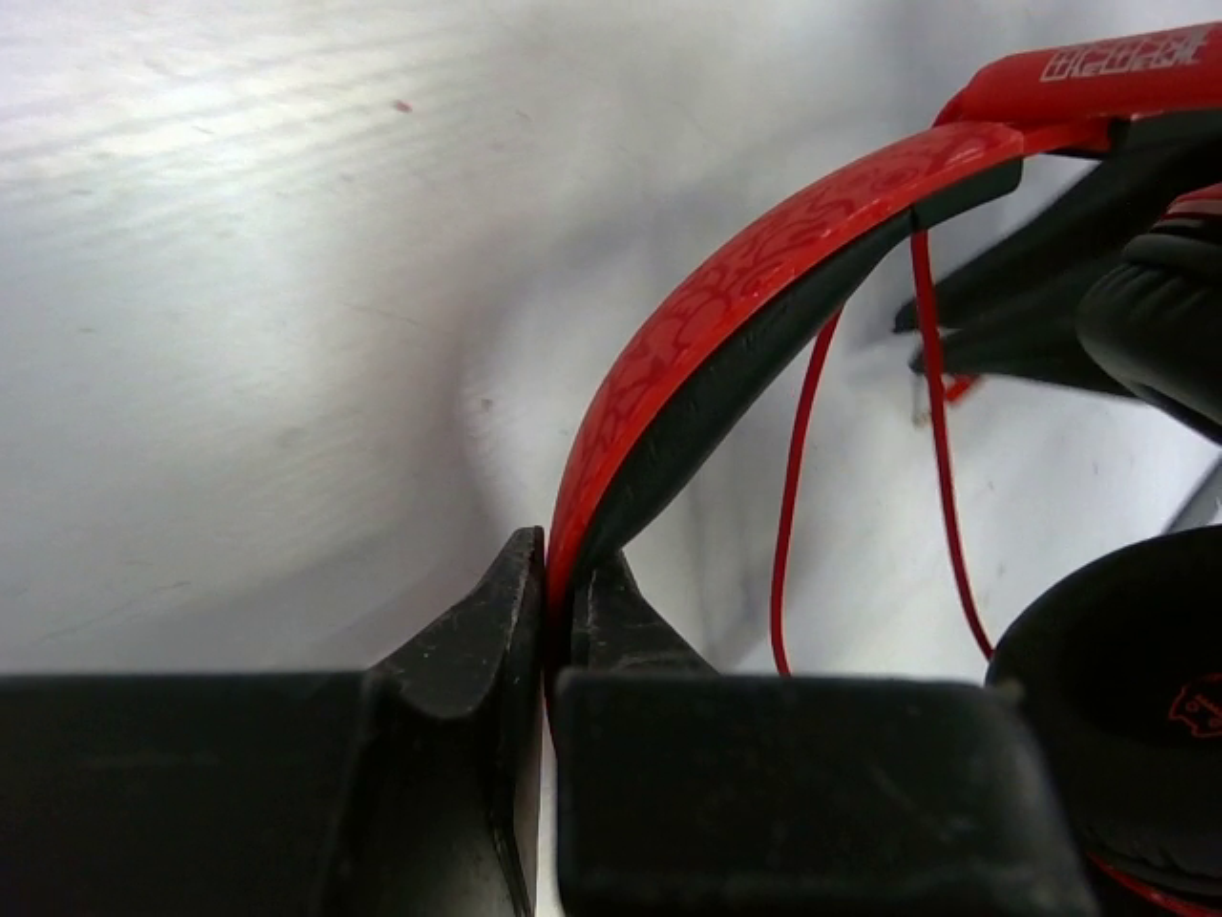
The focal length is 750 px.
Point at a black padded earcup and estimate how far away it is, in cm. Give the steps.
Position in the image: (1127, 669)
Endpoints: (1104, 558), (1104, 868)
Apparent size = 868 - 558 = 310 px
Real size ≈ 6.4 cm
Depth = focal length * real size / apparent size = 750 * 6.4 / 310 = 15.5 cm
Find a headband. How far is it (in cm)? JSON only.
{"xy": [764, 268], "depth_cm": 10.1}
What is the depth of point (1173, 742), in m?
0.143
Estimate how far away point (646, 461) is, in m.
0.106
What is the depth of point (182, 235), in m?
0.120
